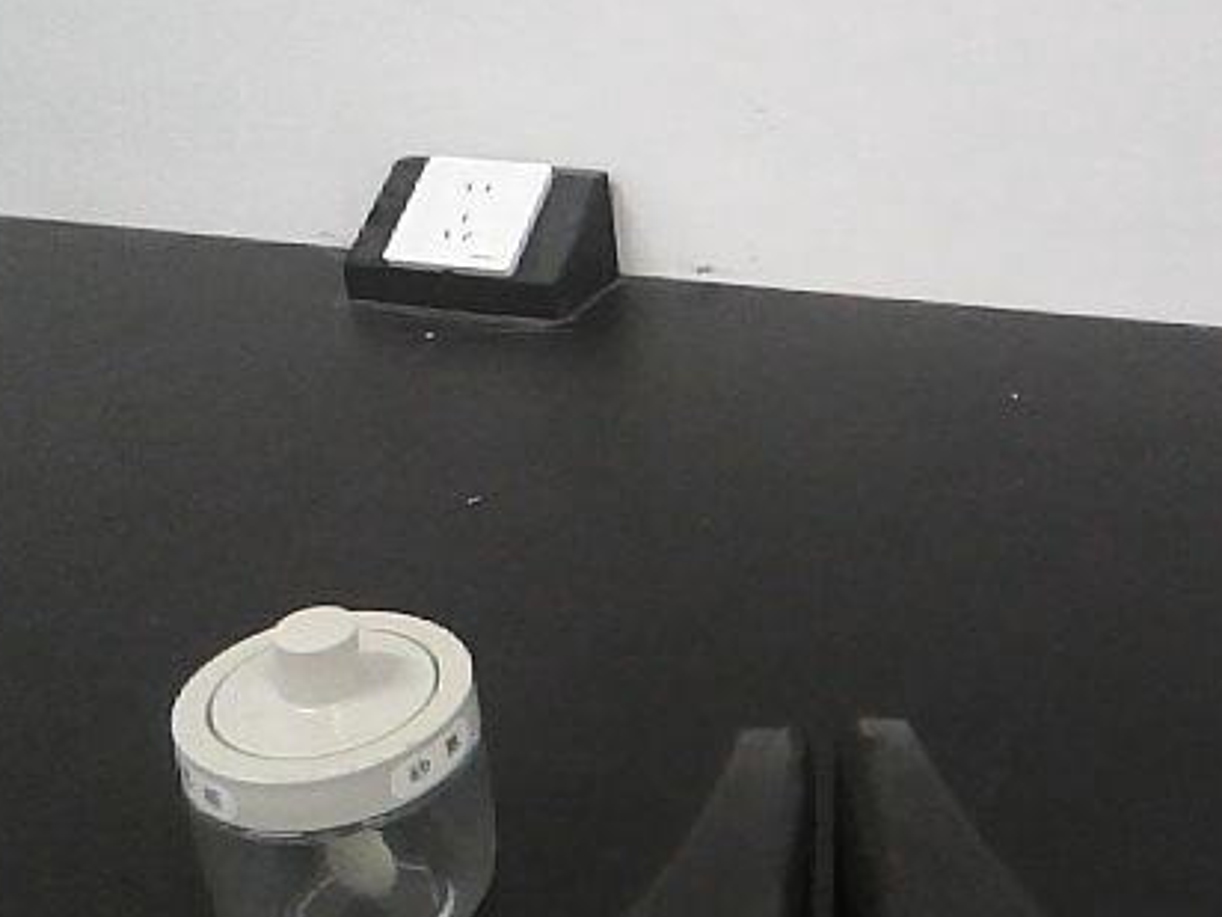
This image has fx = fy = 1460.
The lid knob seen at <318, 639> — depth? Round it. 40 cm
need width of the lid knob seen at <318, 639>
Round it. 2 cm
